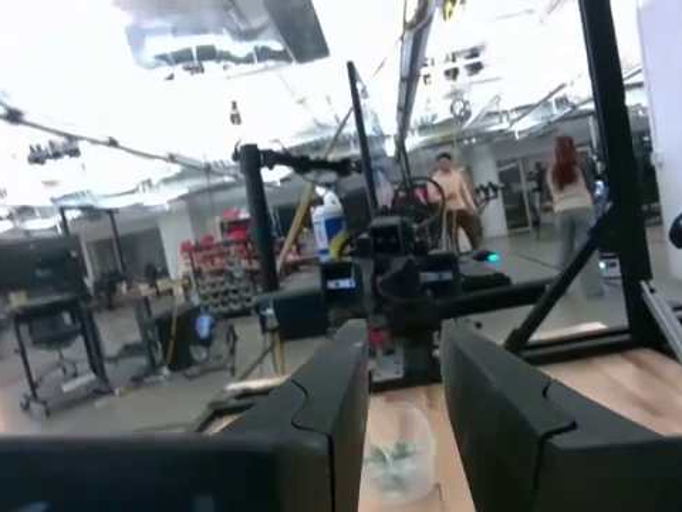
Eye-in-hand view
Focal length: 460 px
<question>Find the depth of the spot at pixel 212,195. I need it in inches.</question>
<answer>Approx. 167.4 inches.</answer>
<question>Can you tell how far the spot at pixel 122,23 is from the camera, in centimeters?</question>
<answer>Approx. 339.0 centimeters.</answer>
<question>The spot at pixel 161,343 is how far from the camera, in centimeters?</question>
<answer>Approx. 337.0 centimeters.</answer>
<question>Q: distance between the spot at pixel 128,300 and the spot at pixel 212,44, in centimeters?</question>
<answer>Approx. 210.3 centimeters.</answer>
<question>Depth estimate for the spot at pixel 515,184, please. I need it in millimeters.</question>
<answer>Approx. 4254 millimeters.</answer>
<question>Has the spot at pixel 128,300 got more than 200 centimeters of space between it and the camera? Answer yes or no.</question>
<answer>Yes.</answer>
